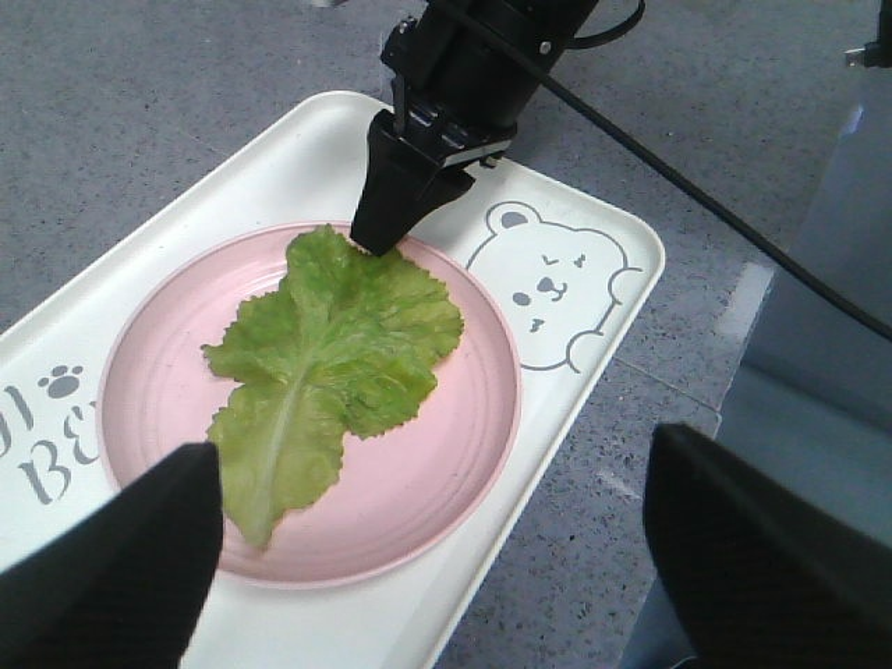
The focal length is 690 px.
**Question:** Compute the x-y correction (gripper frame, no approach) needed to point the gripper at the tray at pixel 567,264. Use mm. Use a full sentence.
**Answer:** To line the gripper up with the tray at pixel 567,264 in its own frame, it should move 87 mm right and 57 mm down.

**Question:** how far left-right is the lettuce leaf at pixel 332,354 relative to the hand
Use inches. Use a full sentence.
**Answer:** Measured left/right from the fingertips, the lettuce leaf at pixel 332,354 sits 1.7 in left.

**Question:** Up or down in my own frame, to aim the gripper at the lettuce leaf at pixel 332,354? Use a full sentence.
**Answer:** In the gripper frame, pointing straight at the lettuce leaf at pixel 332,354 requires the gripper to move down.

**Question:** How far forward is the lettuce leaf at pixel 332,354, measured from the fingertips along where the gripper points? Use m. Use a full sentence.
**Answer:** Counting only the direction the gripper points, the lettuce leaf at pixel 332,354 is ahead of the jaw tips by 0.205 m.

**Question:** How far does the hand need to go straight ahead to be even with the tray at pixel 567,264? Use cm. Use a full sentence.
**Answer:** In the pointing direction, the distance still to close between the jaws and the tray at pixel 567,264 is 29.1 cm.

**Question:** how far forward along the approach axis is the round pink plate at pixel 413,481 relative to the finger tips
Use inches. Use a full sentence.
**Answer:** Counting only the direction the gripper points, the round pink plate at pixel 413,481 is ahead of the jaw tips by 6.8 in.

